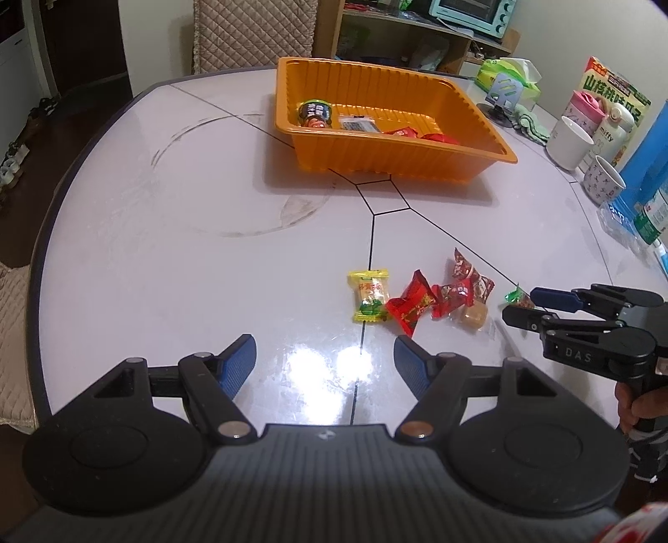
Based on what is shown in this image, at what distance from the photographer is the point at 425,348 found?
0.765 feet

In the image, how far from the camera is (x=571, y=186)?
0.43 m

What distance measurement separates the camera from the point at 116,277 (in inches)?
8.92

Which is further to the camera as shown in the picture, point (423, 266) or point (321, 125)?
point (321, 125)

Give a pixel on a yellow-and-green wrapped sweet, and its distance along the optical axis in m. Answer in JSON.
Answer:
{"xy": [370, 295], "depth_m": 0.238}

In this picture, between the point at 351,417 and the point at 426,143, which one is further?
the point at 426,143

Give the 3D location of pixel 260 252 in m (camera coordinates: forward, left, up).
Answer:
(0.262, 0.056, 0.010)

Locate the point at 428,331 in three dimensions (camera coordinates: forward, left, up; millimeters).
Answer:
(242, -84, -55)

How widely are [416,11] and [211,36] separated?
0.83 m

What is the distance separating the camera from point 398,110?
434 mm

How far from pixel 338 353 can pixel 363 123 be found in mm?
277

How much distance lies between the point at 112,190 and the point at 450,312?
364 mm

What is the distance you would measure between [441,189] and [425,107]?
0.598ft

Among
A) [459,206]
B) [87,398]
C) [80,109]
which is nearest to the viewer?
[87,398]

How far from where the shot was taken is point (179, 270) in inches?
9.45

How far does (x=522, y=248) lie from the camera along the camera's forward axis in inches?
12.37

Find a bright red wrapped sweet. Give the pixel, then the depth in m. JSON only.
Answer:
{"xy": [411, 303], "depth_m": 0.231}

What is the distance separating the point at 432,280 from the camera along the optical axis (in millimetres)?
270

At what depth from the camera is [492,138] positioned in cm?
32.8
